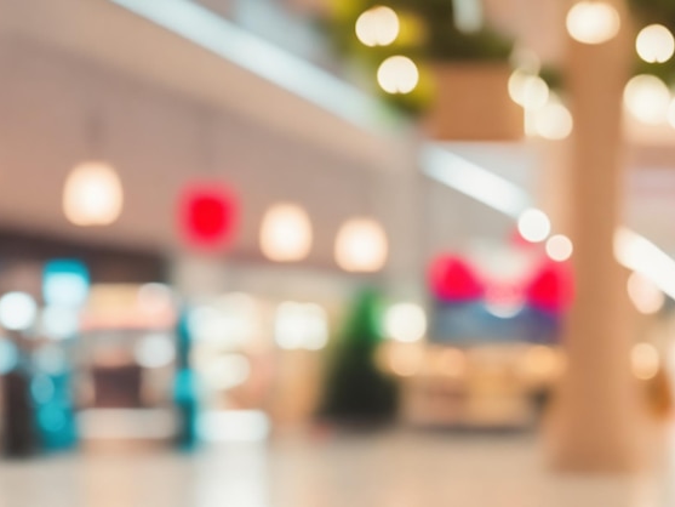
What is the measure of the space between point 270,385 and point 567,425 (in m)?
9.22

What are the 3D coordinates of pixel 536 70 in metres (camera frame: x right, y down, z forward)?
(1.46, -1.34, 14.51)

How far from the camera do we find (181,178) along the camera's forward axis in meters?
16.6

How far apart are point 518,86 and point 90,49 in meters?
3.22

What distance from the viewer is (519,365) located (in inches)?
761

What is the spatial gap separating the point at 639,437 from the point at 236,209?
6881 mm

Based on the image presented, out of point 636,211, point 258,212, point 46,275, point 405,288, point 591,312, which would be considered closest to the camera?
point 591,312

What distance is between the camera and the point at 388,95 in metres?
13.2

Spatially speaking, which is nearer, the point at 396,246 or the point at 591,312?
the point at 591,312

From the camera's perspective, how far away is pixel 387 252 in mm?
23080

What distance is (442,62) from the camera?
10.9 m

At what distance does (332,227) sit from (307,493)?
12013mm

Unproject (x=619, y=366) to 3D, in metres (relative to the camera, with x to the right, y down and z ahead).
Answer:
(1.65, 0.66, 11.53)

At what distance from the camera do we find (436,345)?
20052 mm

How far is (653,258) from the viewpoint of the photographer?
28223 mm

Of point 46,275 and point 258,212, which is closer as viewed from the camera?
point 46,275

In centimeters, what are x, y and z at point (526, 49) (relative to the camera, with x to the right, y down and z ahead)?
(148, -159, 1544)

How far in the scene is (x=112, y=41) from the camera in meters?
14.5

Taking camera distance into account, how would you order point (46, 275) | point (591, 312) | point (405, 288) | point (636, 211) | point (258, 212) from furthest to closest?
point (636, 211)
point (405, 288)
point (258, 212)
point (46, 275)
point (591, 312)

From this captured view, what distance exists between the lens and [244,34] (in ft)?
56.3

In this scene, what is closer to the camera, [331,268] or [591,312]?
[591,312]

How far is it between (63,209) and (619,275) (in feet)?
15.0

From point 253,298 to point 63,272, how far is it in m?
4.60
